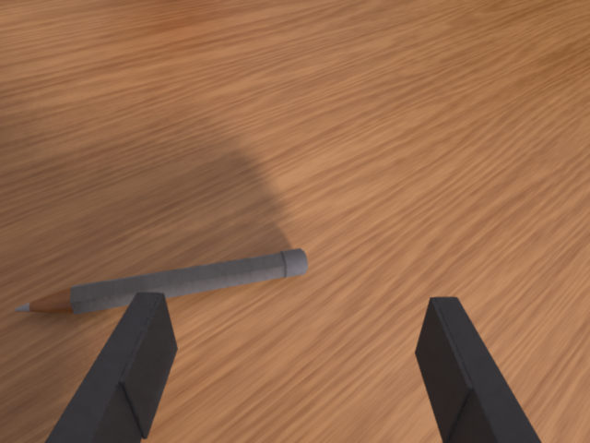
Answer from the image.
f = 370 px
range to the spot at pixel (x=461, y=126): 8.7 in
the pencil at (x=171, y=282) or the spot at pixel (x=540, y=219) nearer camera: the pencil at (x=171, y=282)
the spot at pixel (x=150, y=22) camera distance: 8.5 in
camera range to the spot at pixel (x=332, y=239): 6.4 in
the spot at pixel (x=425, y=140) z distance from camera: 8.2 in
